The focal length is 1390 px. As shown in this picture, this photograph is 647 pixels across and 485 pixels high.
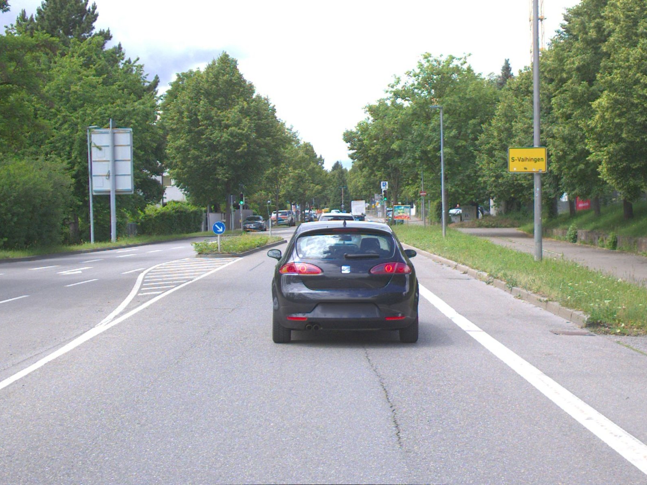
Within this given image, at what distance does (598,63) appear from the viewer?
53.4m

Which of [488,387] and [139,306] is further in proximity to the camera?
[139,306]

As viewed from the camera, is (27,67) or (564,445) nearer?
(564,445)

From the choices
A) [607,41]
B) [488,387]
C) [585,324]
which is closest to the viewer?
[488,387]

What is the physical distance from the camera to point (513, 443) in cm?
925

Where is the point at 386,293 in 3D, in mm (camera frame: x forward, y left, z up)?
(15322, -697, -557)

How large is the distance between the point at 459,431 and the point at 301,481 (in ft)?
7.13

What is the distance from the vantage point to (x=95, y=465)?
862 centimetres

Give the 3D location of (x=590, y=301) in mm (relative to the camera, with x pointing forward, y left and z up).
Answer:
(20843, -4018, -876)

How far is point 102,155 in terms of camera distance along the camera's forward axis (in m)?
76.9

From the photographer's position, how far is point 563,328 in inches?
741

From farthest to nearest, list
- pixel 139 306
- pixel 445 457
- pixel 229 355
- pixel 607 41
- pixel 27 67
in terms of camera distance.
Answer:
pixel 607 41, pixel 27 67, pixel 139 306, pixel 229 355, pixel 445 457

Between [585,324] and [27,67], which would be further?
[27,67]

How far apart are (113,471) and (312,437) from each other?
183cm

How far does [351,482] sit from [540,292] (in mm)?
16573

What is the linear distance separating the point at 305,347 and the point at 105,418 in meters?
5.54

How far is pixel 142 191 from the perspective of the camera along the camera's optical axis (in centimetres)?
7490

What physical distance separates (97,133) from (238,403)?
6619cm

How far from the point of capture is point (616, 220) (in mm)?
66297

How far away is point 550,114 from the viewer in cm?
6440

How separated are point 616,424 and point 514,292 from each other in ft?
53.3

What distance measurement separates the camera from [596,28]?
53711 mm

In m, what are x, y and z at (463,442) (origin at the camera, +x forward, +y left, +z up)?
(9.42, -0.95, -1.35)
